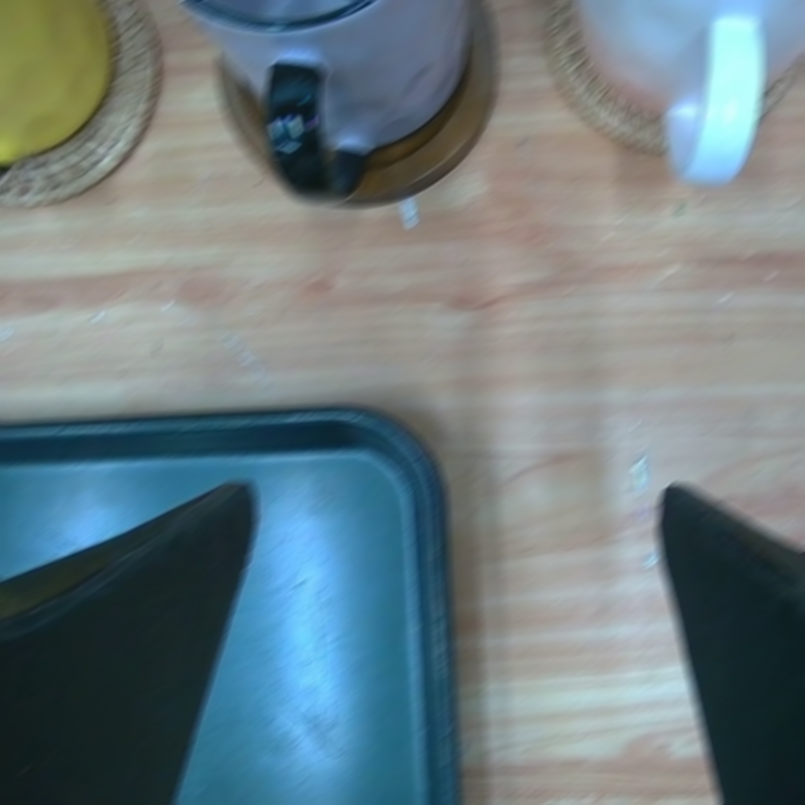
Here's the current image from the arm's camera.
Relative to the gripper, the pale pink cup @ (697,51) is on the right.
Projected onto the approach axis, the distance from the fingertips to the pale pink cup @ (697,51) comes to 12.7 centimeters.
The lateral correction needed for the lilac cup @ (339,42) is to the left.
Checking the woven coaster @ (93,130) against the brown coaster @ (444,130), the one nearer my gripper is the brown coaster.
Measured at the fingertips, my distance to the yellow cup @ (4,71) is 21.4 centimeters.
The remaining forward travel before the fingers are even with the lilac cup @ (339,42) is 11.4 centimeters.
